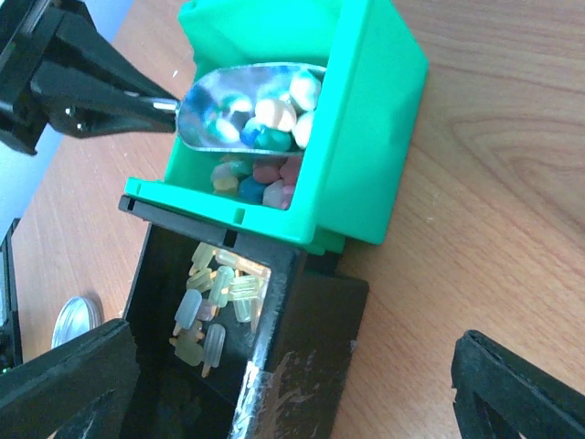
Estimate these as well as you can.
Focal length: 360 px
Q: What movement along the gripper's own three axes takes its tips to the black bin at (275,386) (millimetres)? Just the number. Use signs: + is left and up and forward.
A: 8, -40, 19
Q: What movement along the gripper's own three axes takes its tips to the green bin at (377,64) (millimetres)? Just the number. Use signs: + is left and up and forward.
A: -32, 65, 89
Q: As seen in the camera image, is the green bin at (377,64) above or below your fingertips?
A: above
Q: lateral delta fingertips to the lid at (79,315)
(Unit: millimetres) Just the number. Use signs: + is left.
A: 229
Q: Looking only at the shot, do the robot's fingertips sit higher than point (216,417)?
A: yes
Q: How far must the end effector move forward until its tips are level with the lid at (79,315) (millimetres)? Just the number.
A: 216
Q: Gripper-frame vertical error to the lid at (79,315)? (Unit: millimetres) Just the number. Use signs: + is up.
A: -182
